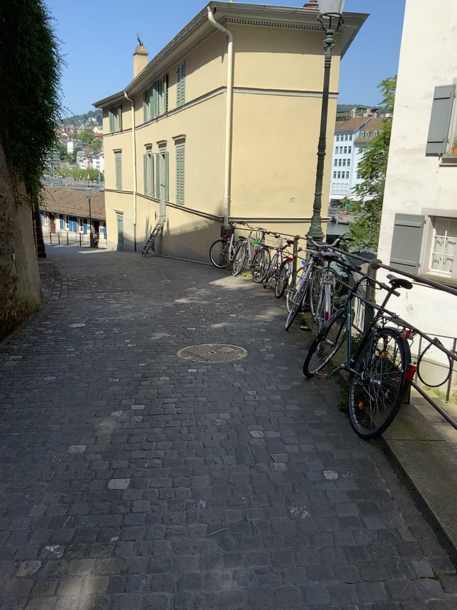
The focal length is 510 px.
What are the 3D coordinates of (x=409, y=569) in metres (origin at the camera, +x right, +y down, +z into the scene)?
(0.71, 1.05, 2.00)

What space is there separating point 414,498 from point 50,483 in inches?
72.7

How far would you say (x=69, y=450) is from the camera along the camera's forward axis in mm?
3010

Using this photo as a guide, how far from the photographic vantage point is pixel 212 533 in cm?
224

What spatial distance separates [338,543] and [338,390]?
188cm

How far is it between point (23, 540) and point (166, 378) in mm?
2116

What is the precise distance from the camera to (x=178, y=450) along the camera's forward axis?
3006mm

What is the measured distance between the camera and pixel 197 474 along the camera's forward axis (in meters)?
2.74

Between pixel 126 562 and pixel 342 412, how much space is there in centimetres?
192

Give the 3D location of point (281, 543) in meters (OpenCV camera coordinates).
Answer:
(0.22, 1.02, 2.17)

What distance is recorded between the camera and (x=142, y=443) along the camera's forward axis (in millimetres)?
3092

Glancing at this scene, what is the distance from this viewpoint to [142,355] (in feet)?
16.2

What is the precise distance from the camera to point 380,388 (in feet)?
10.2

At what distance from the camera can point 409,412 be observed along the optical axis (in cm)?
338

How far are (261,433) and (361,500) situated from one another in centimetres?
88

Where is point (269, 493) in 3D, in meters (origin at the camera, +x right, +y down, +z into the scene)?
(0.20, 0.95, 2.55)

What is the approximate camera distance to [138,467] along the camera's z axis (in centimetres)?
281
